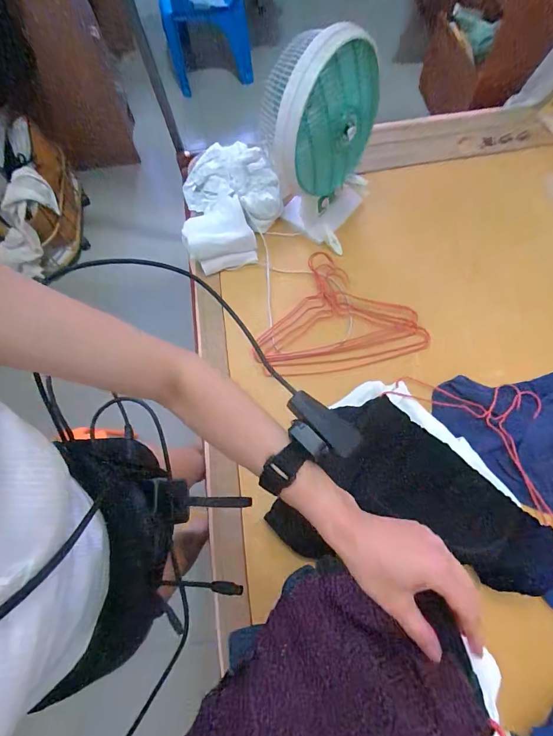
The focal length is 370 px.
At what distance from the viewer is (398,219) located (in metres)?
1.171

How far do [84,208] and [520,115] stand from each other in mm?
1628

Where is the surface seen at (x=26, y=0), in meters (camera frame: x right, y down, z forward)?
(-0.711, -1.047, 1.044)

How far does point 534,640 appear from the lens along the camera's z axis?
2.298 feet

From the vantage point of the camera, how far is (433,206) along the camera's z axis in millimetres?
1149

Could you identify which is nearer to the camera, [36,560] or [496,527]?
[36,560]

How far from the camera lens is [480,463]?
0.741 meters

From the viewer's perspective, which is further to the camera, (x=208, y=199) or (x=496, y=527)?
(x=208, y=199)

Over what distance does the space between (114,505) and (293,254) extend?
73.9 centimetres

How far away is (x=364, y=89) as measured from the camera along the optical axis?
0.702 metres

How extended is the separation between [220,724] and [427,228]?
127.3 centimetres

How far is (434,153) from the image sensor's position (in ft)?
3.612

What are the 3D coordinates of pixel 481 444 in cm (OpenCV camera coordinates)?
(44.2, 16.5, 79.0)

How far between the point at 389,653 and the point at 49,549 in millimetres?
319

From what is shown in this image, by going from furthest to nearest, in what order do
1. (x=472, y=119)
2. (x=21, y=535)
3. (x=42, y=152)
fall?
(x=42, y=152) > (x=472, y=119) > (x=21, y=535)

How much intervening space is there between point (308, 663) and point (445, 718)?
177 millimetres

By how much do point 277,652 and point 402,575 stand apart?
270 mm

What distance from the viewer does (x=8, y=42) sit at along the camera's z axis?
110.8cm

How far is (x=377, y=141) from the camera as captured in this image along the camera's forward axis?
1.067 meters

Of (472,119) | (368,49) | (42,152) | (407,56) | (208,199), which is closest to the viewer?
(368,49)

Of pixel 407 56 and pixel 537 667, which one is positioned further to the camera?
pixel 407 56

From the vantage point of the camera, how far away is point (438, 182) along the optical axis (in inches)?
44.27

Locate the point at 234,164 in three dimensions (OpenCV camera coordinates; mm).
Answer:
(-114, -559, 1009)
